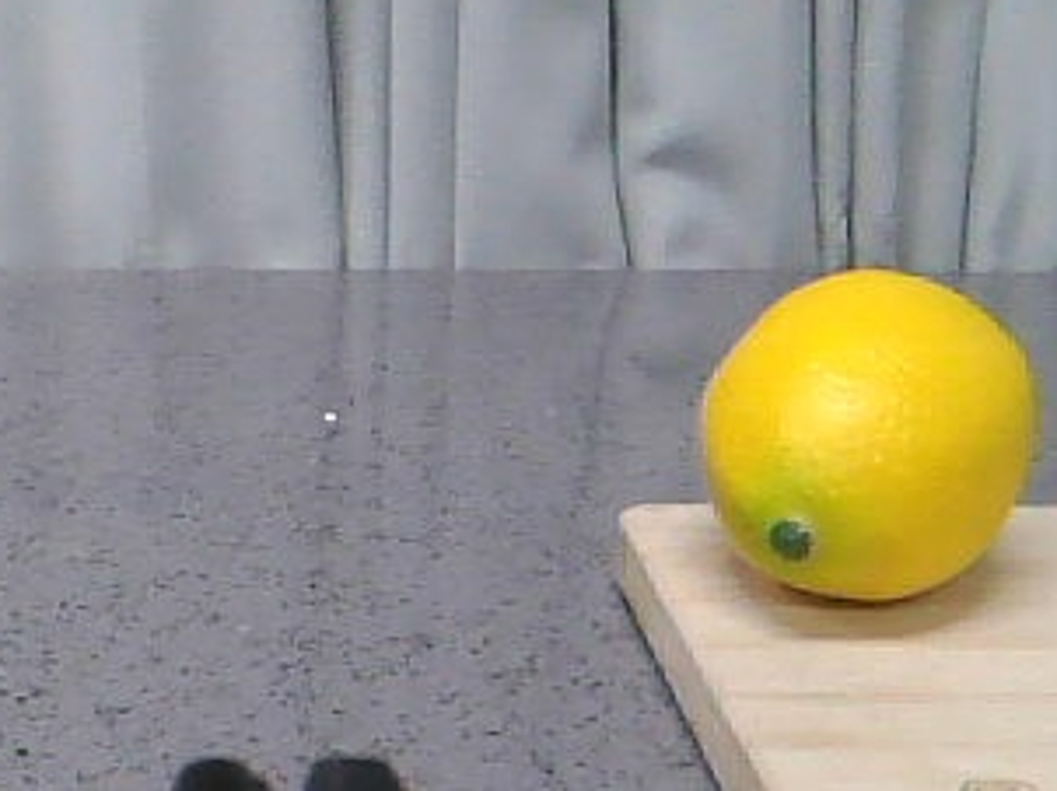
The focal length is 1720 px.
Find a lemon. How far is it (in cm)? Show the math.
Pixel: (873, 407)
Edge pixels: (722, 363), (1010, 507)
Span in the image = √((1010 - 722)² + (507 - 363)²) = 322 px
Actual span ≈ 6.4 cm
Distance = focal length · actual span / span in the image = 1720 · 6.4 / 322 = 34.2 cm
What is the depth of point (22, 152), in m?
0.73
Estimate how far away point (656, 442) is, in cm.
53.0
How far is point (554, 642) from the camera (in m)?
0.40
